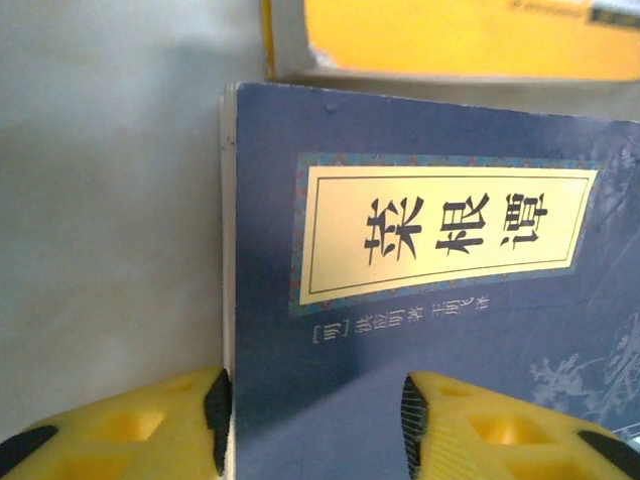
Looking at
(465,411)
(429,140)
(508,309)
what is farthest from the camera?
(508,309)

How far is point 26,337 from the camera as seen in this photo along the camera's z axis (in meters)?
0.077

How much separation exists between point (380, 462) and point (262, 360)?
57 mm

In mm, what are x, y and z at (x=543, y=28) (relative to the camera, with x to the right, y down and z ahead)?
(57, -54, 102)

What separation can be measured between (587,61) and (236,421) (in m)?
0.135

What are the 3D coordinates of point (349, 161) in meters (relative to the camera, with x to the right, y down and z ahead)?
(0.006, -0.016, 0.083)

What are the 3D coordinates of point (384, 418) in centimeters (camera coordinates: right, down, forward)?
(1.8, 5.0, 11.1)

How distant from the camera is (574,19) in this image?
4.20 inches

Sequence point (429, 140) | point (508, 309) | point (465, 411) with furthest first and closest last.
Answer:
1. point (508, 309)
2. point (429, 140)
3. point (465, 411)

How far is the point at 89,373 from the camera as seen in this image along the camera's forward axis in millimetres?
84

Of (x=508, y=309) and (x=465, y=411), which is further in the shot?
(x=508, y=309)

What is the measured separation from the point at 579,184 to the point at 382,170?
6.7 cm

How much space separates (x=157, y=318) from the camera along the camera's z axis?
8.9 centimetres

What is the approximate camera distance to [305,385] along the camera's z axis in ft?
0.314

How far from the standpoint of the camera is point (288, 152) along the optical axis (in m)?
0.077

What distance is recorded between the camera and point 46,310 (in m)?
0.078

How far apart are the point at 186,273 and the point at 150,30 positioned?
0.050 m

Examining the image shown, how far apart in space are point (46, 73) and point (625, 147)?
14.7 centimetres

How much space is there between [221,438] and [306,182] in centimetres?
6.0

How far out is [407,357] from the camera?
0.108 metres

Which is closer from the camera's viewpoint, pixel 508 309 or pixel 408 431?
pixel 408 431

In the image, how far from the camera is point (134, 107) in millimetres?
77
